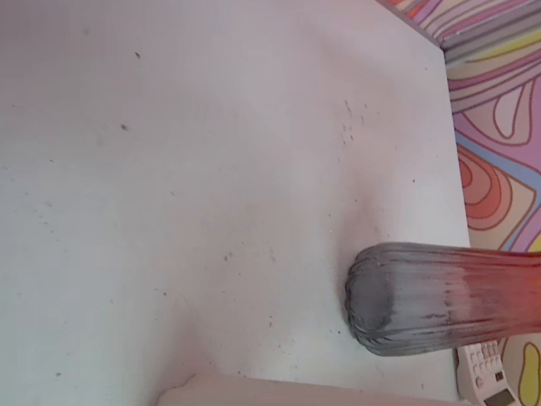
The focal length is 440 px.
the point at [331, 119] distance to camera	44.9 cm
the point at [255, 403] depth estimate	21.5 cm
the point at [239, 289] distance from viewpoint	33.0 cm
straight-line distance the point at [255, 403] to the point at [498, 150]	64.1 cm
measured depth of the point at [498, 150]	69.7 cm
